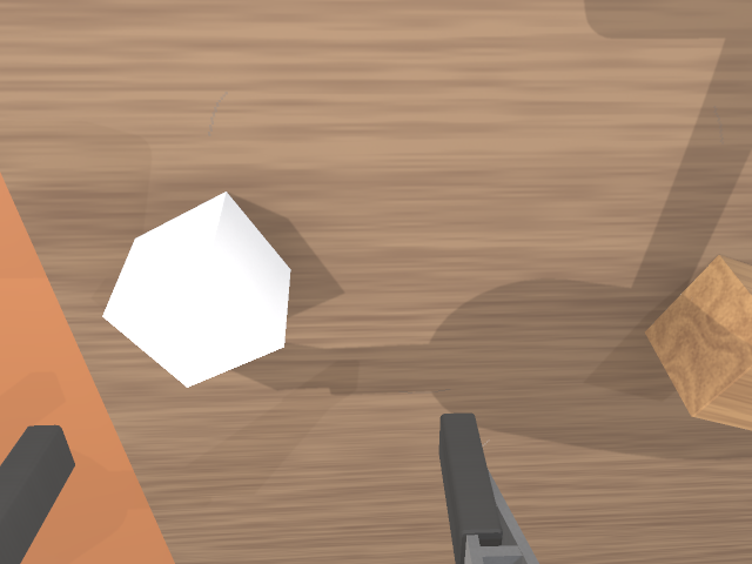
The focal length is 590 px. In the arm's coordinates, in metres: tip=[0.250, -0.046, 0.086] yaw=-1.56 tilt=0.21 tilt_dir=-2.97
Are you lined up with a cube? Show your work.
Cube: at (202, 293)
Going straight down, the gripper lands at: (270, 300)
Gap right in the picture: about -0.010 m
Gap up in the picture: about 0.035 m
Picture right, in the arm's axes = (cos(yaw), sin(yaw)) = (cos(-1.56), sin(-1.56)) = (0.011, -1.000)
Picture up, in the arm's axes = (-sin(yaw), cos(yaw)) = (1.000, 0.011)
Move = gap right * picture right + gap up * picture up = -0.010 * (0.011, -1.000) + 0.035 * (1.000, 0.011) = (0.035, 0.010) m
Goal = tip + move = (0.250, -0.046) + (0.035, 0.010) = (0.285, -0.036) m
Length of the move = sqrt(0.035^2 + 0.010^2) = 0.036 m
Lined up (within 0.02 m)? 0.036 >= 0.02, so no
